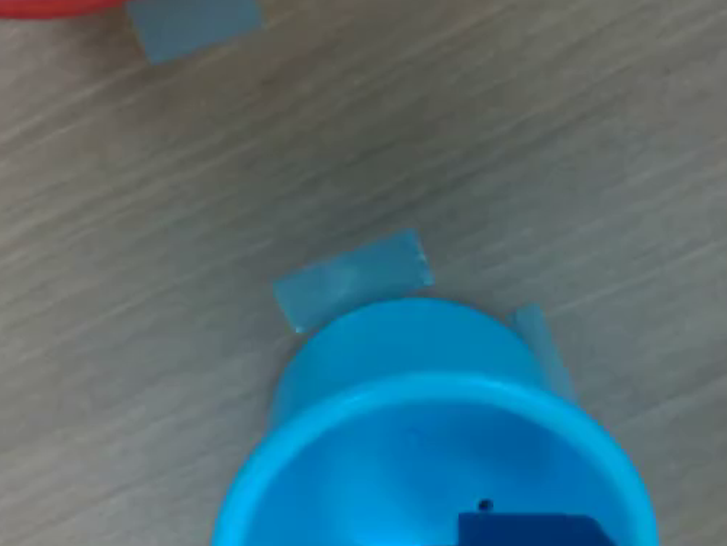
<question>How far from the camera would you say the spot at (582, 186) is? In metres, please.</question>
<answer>0.246 m</answer>
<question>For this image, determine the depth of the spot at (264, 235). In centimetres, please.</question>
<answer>24.8 cm</answer>
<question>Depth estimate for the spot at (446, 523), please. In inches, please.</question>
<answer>10.8 in</answer>
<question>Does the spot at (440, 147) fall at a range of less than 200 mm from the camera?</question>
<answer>no</answer>
